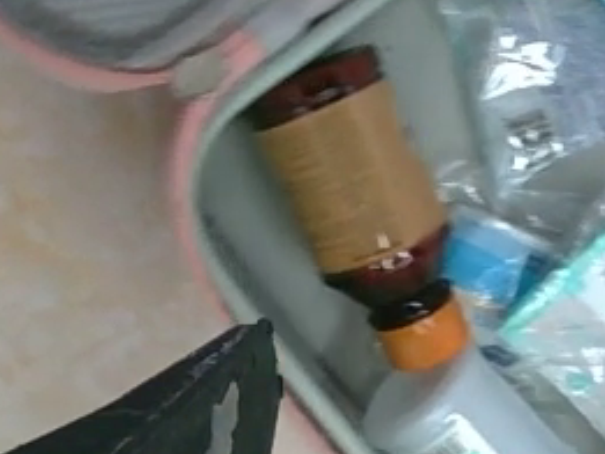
Q: If I'm looking through this camera, how far away is the surface at 423,364, in millimeters? No need to be exact. Tell me briefly.
A: 312 mm or so.
Q: If I'm looking through this camera, how far away is the surface at 469,276, in millimeters? No need to be exact. Tell me briefly.
A: 331 mm or so.
Q: If I'm looking through this camera, how far away is the surface at 223,91, in millimeters? No need to be exact. Tell me briefly.
A: 254 mm or so.
Q: If I'm looking through this camera, how far away is the surface at 119,52, in millimeters? No need to be exact. Tell me briefly.
A: 257 mm or so.
Q: If I'm looking through this camera, how far away is the surface at 434,40, in millimeters? No need to be exact. Tell me briefly.
A: 331 mm or so.
Q: If I'm looking through this camera, how far away is the surface at 212,425, in millimeters? No need to be exact. Tell me briefly.
A: 122 mm or so.
Q: Is it more than 600 mm from the camera to the surface at 325,12? (Y/N)
A: N
